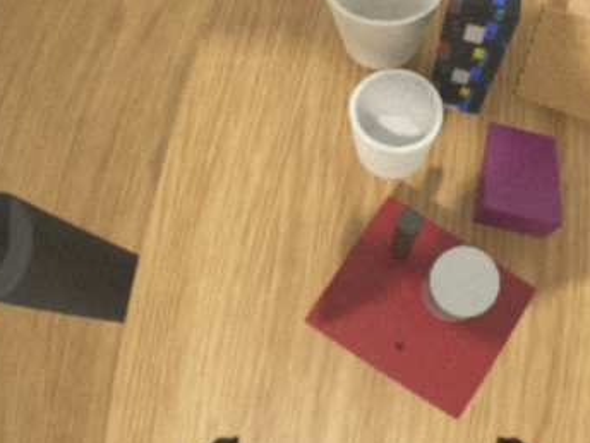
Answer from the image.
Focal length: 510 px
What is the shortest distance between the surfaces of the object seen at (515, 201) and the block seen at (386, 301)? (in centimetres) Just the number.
2.9
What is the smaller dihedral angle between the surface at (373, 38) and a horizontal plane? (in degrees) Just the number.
80
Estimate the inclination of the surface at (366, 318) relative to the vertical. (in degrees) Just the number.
90
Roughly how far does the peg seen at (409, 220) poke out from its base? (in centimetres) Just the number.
6.9
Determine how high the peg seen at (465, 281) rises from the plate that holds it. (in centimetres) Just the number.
4.1
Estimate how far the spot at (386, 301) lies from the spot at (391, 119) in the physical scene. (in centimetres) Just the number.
14.4
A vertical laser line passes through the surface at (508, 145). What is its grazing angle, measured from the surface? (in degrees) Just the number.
64
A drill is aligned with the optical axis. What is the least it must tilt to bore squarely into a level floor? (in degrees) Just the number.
16
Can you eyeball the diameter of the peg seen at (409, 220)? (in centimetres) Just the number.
1.2
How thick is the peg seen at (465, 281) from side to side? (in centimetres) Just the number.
3.6
